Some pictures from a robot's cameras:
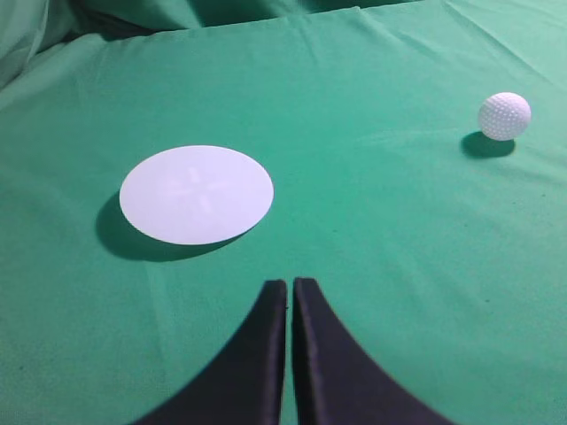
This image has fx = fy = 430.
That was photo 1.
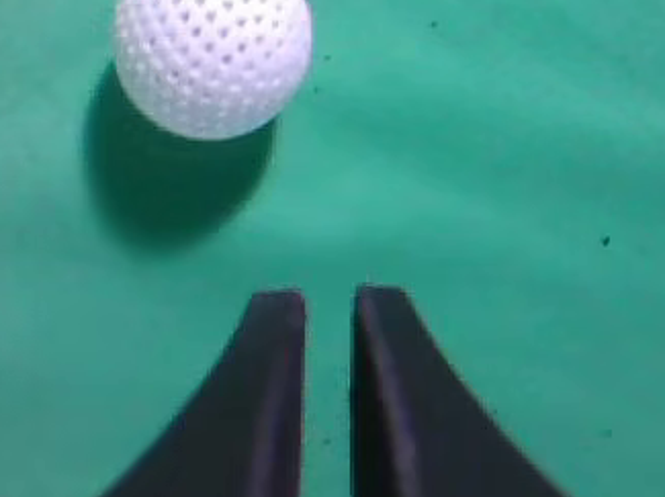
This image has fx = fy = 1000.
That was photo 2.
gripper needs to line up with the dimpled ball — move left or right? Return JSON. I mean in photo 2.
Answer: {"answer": "left"}
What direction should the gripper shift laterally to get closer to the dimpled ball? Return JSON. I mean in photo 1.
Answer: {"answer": "right"}
